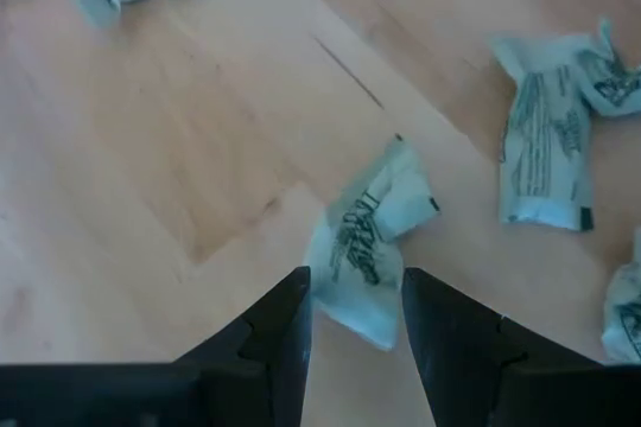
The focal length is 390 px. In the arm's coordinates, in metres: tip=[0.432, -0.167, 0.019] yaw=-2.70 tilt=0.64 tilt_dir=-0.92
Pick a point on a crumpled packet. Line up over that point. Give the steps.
Crumpled packet: pixel (367, 242)
Spot straight below the gripper: (359, 284)
Offset right in the image ~ 0.003 m
Offset up in the image ~ 0.011 m
Image right, in the arm's axes = (cos(yaw), sin(yaw)) = (cos(-2.70), sin(-2.70)) = (-0.904, -0.427)
Image up, in the arm's axes = (-sin(yaw), cos(yaw)) = (0.427, -0.904)
Move = offset right * image right + offset up * image up = 0.003 * (-0.904, -0.427) + 0.011 * (0.427, -0.904) = (0.002, -0.011) m
Target = tip + move = (0.432, -0.167) + (0.002, -0.011) = (0.434, -0.178) m
Length of the move = sqrt(0.002**2 + (-0.011)**2) = 0.011 m
Lined up before the move (within 0.02 m)? 0.011 < 0.02, so yes
